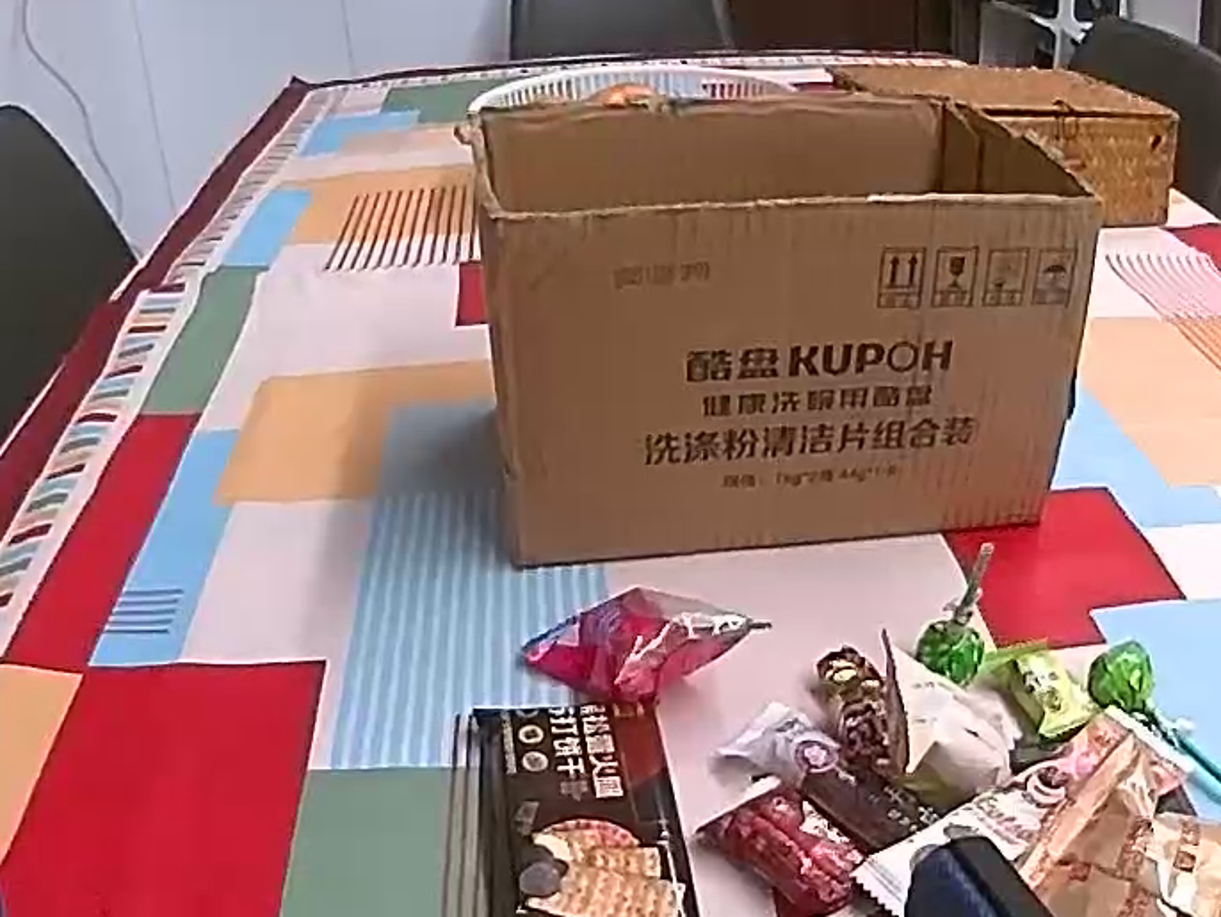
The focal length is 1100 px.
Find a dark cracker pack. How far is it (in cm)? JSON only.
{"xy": [590, 880], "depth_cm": 29.7}
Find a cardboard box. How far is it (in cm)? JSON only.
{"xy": [768, 317], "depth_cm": 36.8}
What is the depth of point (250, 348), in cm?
64.5
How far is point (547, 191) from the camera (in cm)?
48.6
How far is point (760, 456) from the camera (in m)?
0.405
